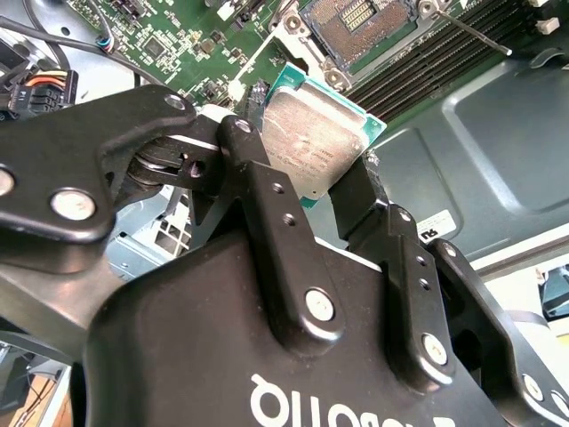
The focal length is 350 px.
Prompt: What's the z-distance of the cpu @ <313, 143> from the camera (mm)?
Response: about 145 mm

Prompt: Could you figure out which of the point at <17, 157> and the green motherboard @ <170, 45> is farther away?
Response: the green motherboard @ <170, 45>

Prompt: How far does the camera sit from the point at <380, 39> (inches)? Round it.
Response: about 9 in

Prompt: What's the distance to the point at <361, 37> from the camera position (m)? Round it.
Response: about 0.23 m

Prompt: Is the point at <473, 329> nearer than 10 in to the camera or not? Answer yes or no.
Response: yes

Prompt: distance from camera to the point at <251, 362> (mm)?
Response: about 61 mm

